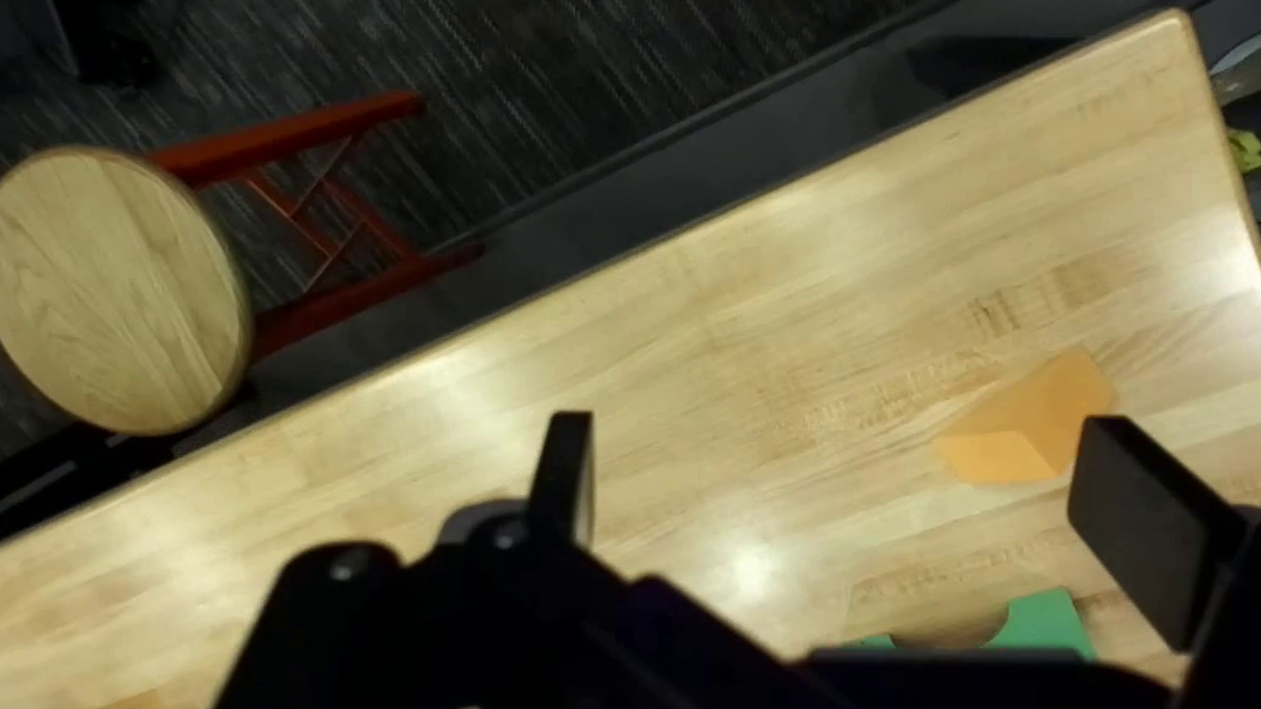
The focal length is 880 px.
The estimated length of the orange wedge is 4.0 inches.
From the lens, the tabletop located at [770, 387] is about 21.6 inches away.
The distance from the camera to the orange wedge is 19.0 inches.
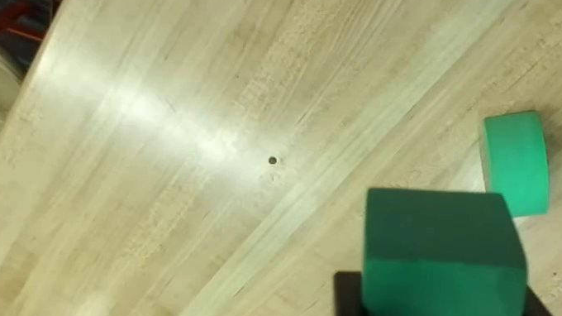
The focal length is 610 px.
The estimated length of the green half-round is 2.9 inches.
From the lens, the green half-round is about 16.3 inches away.
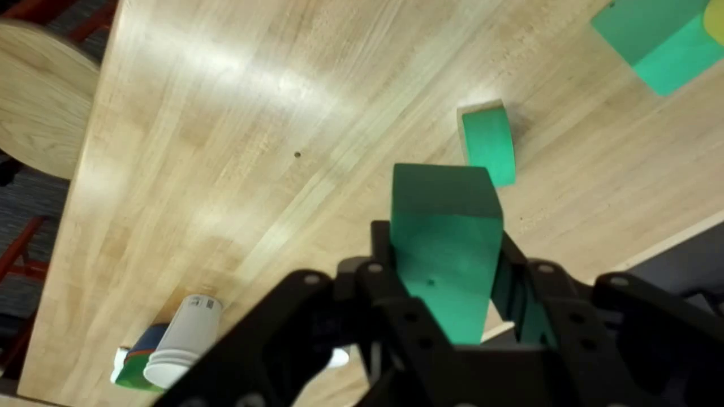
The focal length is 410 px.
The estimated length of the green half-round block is 2.9 inches.
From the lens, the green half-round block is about 13.8 inches away.
